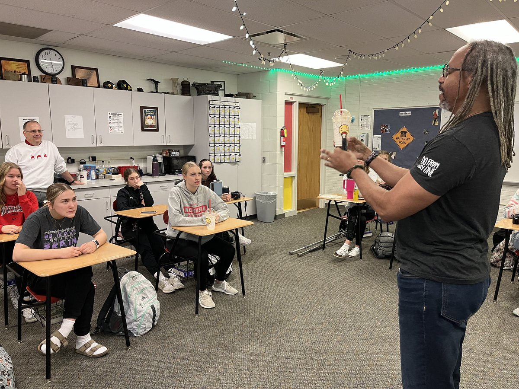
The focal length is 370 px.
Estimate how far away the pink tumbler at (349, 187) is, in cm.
461.3
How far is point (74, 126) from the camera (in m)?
4.887
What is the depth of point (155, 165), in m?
5.766
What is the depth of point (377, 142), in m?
7.363
